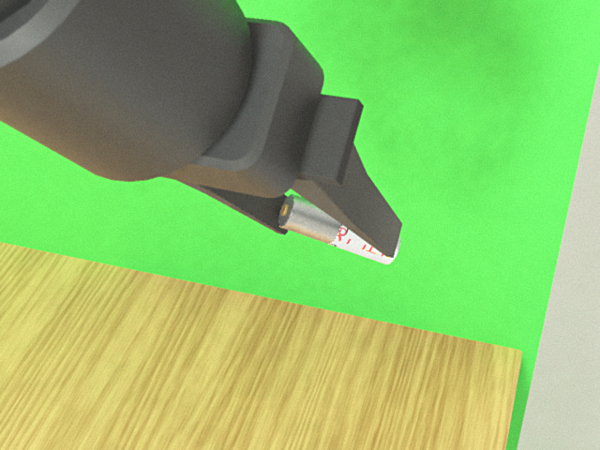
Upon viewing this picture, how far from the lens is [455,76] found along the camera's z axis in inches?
21.89

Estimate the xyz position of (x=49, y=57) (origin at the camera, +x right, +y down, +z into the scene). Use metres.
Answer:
(-0.048, -0.032, 0.187)

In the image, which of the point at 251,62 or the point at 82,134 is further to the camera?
the point at 251,62

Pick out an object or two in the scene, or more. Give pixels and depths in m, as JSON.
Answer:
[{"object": "battery", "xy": [325, 229], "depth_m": 0.388}]

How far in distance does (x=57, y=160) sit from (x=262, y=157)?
0.484 m

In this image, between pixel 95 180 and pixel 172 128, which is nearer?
pixel 172 128

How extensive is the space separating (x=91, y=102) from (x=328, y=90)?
1.288 feet

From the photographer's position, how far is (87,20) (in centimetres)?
18.6

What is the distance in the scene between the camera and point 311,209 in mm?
386

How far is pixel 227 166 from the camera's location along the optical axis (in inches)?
9.57

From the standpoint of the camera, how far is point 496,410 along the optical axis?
64.0 centimetres

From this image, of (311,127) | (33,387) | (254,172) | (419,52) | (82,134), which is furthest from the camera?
(33,387)

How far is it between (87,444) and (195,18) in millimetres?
464

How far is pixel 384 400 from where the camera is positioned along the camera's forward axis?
64.8 centimetres

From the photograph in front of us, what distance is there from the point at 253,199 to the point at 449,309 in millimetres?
334

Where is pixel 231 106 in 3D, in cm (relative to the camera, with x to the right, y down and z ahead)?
(-1.7, -2.9, 23.8)

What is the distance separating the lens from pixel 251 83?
0.805 ft

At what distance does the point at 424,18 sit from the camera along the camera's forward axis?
1.766 ft
